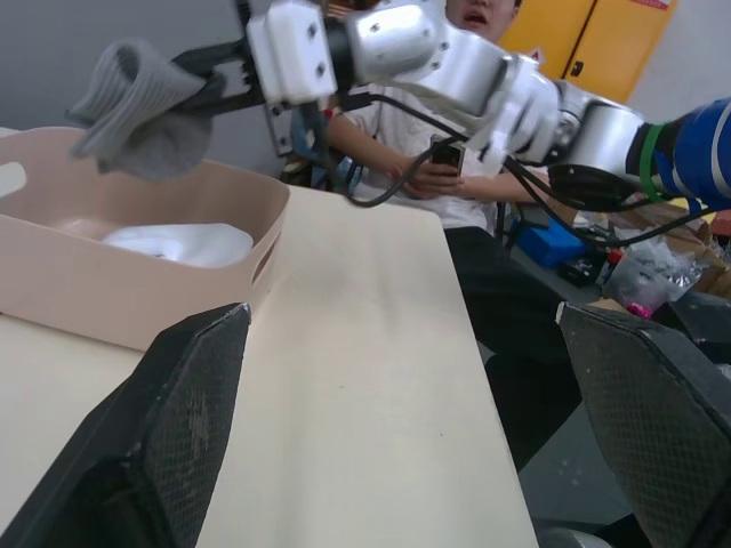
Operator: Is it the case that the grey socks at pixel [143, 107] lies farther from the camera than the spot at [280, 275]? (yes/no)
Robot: No.
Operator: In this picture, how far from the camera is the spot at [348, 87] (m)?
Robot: 0.305 m.
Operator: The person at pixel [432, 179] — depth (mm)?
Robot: 923 mm.
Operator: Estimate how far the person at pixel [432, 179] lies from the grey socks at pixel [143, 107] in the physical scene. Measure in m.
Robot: 0.734 m.
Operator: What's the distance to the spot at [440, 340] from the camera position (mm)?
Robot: 417 mm.
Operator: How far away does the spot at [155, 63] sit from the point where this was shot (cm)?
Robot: 23.6 cm.
